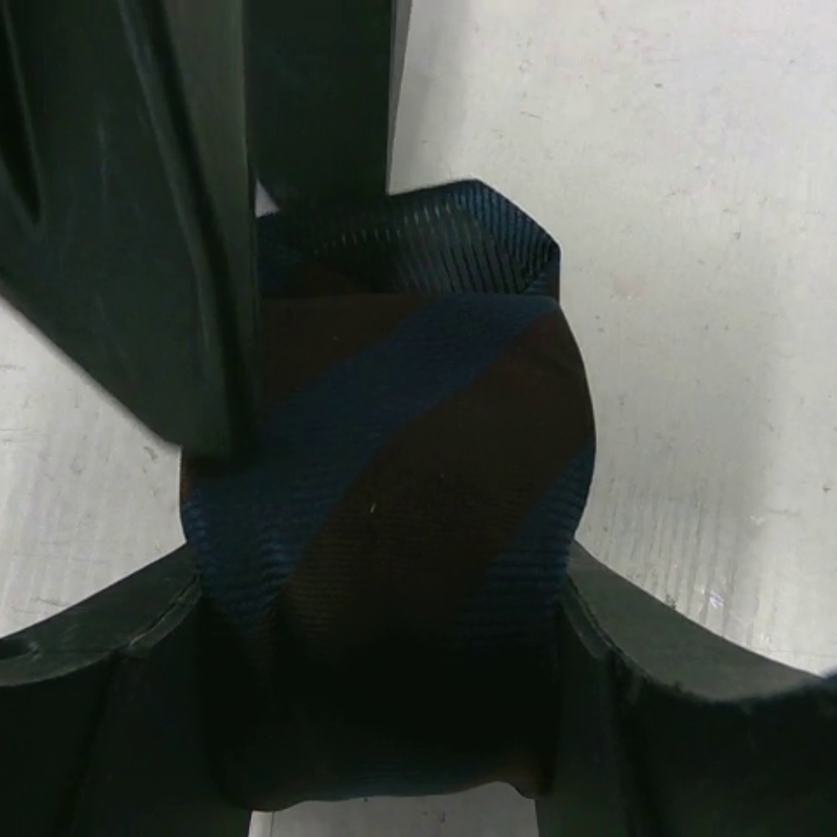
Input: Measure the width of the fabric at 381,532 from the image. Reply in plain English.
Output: 5.3 cm or so.
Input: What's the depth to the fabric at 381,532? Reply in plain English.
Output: 9.5 cm from the camera.
